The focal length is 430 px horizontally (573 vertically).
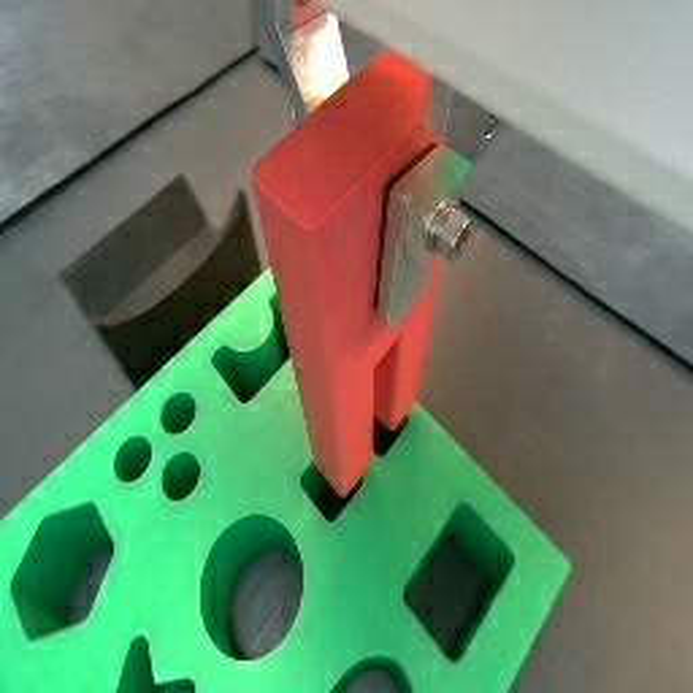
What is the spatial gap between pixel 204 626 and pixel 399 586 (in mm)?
96

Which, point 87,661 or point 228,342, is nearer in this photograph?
point 87,661

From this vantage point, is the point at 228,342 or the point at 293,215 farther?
the point at 228,342

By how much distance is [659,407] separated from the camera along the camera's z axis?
0.293 m

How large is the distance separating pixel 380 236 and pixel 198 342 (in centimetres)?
18.7

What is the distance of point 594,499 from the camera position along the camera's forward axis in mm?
269

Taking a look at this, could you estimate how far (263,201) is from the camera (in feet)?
0.365

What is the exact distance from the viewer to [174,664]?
0.198 m

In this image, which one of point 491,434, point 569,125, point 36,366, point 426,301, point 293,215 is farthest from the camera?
point 36,366

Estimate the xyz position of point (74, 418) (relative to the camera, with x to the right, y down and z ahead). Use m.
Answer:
(-0.196, 0.038, 0.312)

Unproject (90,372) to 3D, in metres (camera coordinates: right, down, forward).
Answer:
(-0.193, 0.013, 0.328)

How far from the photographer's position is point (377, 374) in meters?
0.208

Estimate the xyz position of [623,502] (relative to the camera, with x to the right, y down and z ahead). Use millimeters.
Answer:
(182, 73, 268)

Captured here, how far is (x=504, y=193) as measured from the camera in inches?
14.33

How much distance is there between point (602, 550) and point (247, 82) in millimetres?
481

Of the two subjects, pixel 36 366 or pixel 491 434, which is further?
pixel 36 366

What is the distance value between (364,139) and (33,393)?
0.328m

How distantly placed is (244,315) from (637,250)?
293mm

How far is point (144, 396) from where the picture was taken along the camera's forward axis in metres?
0.261

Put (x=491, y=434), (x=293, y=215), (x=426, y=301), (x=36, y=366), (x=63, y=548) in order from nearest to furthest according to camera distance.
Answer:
(x=293, y=215) < (x=426, y=301) < (x=63, y=548) < (x=491, y=434) < (x=36, y=366)

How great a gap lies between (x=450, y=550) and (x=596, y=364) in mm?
157

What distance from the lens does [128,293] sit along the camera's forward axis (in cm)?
35.7

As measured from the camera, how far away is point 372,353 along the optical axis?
159 mm
